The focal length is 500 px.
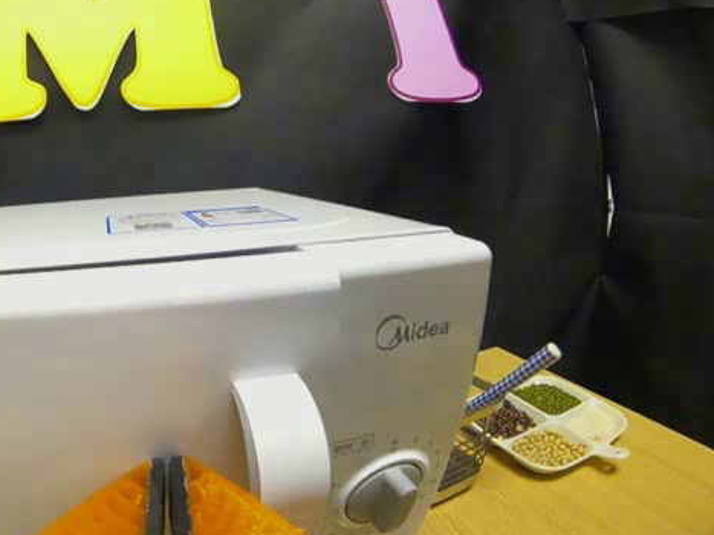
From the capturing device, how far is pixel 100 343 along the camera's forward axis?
0.112 meters

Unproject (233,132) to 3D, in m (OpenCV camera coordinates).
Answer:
(-0.142, -0.186, 0.555)

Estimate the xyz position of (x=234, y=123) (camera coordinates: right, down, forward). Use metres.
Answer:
(-0.139, -0.199, 0.554)

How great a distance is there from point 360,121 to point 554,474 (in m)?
0.525

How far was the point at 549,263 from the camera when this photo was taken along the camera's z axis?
76.7 centimetres

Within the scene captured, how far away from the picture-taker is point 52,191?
451 millimetres

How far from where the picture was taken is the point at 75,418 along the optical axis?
0.369 ft

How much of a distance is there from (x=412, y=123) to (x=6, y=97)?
1.754ft

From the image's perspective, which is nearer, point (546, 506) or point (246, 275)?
point (246, 275)

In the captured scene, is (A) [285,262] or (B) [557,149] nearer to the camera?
(A) [285,262]

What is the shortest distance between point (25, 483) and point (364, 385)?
0.371 feet

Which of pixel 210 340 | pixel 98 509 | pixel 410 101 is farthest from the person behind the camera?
pixel 410 101

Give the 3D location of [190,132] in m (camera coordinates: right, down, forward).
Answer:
(-0.187, -0.182, 0.528)

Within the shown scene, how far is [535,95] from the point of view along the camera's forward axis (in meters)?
0.735

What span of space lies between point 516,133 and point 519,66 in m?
0.132

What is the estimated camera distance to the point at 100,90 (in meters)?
0.461

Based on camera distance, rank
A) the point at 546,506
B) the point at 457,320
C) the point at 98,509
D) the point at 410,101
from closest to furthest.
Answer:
the point at 98,509 < the point at 457,320 < the point at 546,506 < the point at 410,101

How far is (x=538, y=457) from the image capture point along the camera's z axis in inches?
14.82

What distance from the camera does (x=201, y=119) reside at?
53.2 cm

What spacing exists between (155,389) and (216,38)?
550 mm

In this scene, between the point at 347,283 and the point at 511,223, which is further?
the point at 511,223

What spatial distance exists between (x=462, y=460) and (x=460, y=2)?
738 millimetres

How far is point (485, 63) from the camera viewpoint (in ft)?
2.359
